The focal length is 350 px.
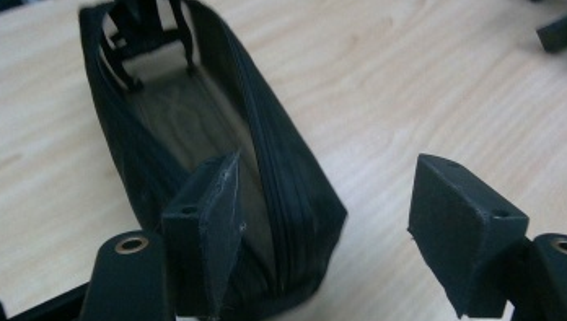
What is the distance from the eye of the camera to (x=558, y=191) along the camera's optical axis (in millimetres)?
193

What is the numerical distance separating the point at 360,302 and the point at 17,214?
193mm

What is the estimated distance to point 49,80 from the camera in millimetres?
276

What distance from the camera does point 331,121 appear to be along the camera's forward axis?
235 millimetres

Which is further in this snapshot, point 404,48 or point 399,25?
point 399,25

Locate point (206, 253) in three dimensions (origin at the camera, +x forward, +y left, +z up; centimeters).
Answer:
(7.3, 1.6, -1.9)

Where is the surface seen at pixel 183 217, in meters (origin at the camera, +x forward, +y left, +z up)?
(0.070, 0.020, -0.011)

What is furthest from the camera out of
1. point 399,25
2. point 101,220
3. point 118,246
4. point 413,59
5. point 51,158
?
point 399,25

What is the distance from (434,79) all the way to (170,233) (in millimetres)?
240

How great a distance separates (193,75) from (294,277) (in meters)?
0.18

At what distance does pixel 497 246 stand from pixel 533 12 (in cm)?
33.2

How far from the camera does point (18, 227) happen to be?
197 millimetres

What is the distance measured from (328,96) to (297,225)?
13.4cm

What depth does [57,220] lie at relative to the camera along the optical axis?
19.8 cm

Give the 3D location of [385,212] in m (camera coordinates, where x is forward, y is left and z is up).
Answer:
(0.190, -0.056, -0.028)

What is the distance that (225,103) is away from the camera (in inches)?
9.37

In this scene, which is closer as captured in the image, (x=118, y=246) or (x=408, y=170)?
(x=118, y=246)

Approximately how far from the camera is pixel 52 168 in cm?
22.2

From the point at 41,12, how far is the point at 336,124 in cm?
30.7

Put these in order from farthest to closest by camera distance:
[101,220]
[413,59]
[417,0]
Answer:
1. [417,0]
2. [413,59]
3. [101,220]

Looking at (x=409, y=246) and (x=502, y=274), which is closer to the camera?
(x=502, y=274)

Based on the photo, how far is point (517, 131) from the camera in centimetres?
22.2

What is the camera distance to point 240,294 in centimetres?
13.1
